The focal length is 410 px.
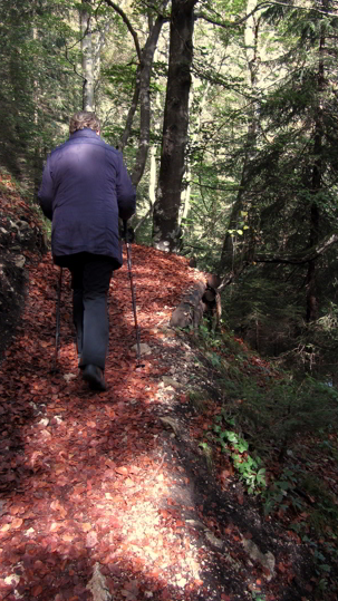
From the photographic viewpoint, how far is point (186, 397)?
12.4 ft

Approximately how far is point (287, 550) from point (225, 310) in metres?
6.24

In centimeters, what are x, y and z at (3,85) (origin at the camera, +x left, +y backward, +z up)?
(514, -1293, 670)

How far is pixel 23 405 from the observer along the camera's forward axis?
131 inches

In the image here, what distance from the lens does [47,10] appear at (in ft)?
54.9

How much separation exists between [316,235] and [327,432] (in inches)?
259

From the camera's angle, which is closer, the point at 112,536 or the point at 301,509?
the point at 112,536

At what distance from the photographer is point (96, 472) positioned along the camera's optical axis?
2.73m

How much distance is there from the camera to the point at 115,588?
203cm

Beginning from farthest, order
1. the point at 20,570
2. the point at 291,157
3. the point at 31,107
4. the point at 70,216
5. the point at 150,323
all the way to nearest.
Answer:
the point at 31,107, the point at 291,157, the point at 150,323, the point at 70,216, the point at 20,570

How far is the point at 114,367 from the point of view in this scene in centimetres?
414

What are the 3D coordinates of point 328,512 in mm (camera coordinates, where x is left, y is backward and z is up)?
(-1453, -3771, -1933)

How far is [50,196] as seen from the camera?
3.65 m

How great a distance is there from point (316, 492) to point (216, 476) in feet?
4.31

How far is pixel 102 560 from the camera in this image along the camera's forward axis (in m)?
2.16

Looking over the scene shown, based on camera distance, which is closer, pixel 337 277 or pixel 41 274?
pixel 41 274

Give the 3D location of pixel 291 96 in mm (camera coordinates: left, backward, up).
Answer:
(-2556, -8754, 4254)

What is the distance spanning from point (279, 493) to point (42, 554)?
2.06 meters

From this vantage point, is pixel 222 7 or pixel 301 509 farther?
pixel 222 7

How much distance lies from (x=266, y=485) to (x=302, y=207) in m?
7.88

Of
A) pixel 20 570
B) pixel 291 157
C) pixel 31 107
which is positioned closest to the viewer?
pixel 20 570

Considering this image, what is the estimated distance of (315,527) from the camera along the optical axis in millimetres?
3375

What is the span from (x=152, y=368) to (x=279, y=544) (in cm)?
185
